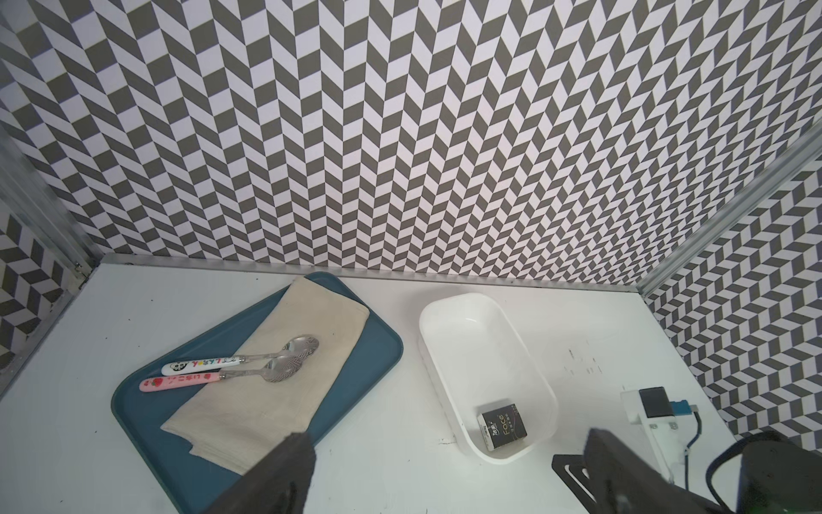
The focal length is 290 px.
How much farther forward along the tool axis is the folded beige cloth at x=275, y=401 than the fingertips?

The folded beige cloth at x=275, y=401 lies ahead of the gripper tips, along the gripper axis, by 8.3 in.

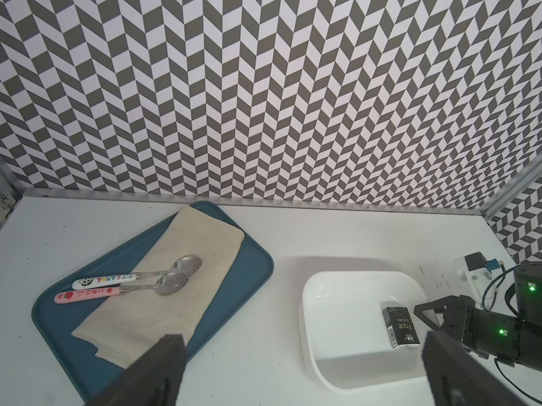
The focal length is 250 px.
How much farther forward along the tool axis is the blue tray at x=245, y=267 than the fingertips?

The blue tray at x=245, y=267 lies ahead of the gripper tips, along the gripper axis, by 12.3 in.

